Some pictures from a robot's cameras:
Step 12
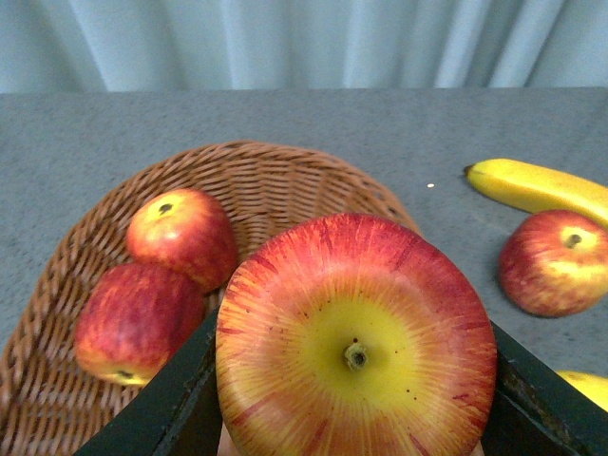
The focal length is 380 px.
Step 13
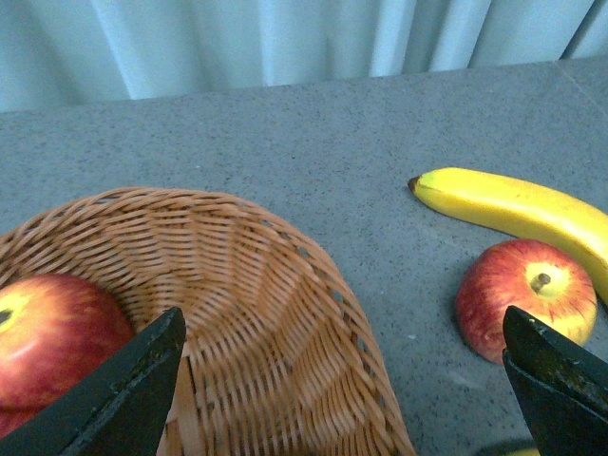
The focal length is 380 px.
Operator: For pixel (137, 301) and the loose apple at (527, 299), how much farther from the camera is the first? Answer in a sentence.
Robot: It's 5.1 centimeters deeper.
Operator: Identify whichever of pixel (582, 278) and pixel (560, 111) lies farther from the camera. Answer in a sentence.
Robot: It's pixel (560, 111).
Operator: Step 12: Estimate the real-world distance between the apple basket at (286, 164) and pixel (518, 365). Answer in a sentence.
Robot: The distance is about 24.4 centimeters.
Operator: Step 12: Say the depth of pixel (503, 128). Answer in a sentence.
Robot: It's 43.0 centimeters away.
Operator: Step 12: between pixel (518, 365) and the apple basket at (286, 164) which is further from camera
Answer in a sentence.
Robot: The apple basket at (286, 164) is the more distant one.
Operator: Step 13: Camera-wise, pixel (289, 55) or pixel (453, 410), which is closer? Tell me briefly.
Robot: Closer: pixel (453, 410)
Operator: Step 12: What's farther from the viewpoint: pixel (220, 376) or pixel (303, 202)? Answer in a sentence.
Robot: Pixel (303, 202) is deeper.
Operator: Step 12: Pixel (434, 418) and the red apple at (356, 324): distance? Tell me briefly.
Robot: Close to 2.2 centimeters.
